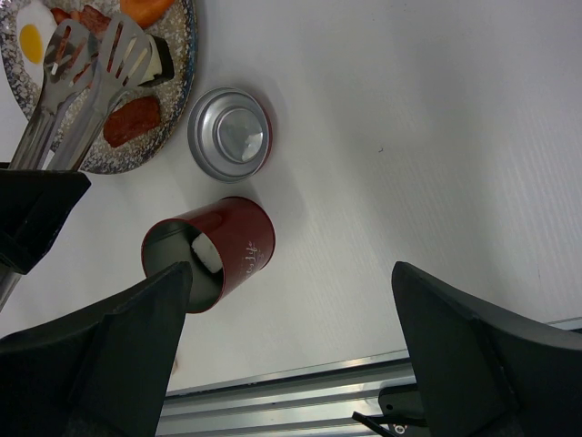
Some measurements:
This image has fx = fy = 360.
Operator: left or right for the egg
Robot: Left
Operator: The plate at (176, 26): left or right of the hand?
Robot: Left
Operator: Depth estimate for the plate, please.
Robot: 0.341 metres
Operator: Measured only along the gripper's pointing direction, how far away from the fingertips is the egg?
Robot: 0.325 metres
